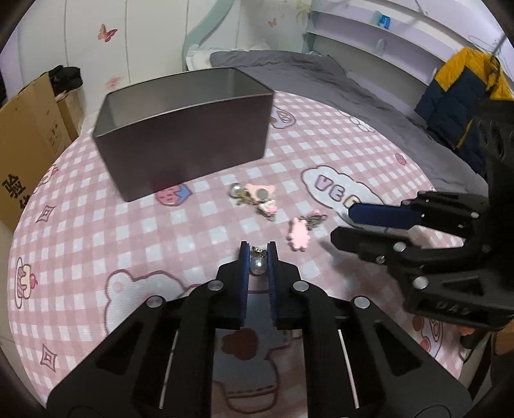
the pink charm at pixel column 298, row 237 breadth (centimetres):
1.5
range the pink checked cloth at pixel column 115, row 246 to the pink charm at pixel column 298, row 237 (centimetres):
13.5
